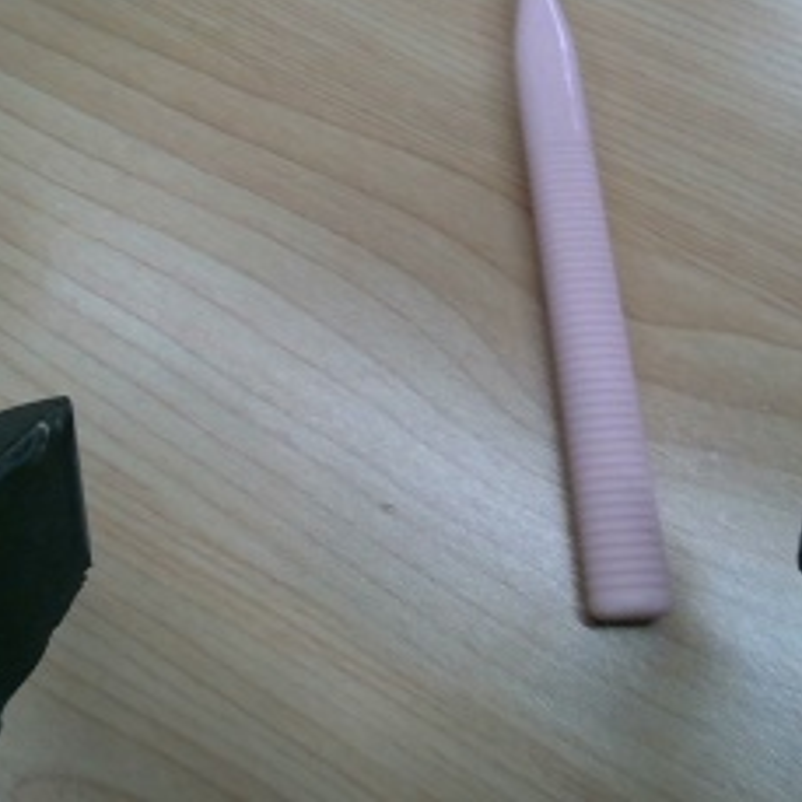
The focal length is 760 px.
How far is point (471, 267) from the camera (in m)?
0.147
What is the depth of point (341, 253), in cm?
15.0
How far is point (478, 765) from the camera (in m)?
0.113
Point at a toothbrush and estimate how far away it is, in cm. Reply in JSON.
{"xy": [614, 502], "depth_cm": 12.2}
